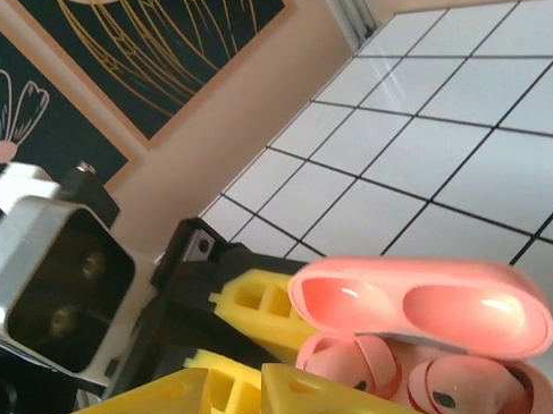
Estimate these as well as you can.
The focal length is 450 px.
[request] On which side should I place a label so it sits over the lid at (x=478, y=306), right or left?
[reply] right
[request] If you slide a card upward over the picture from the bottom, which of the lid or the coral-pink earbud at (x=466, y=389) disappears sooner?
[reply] the coral-pink earbud
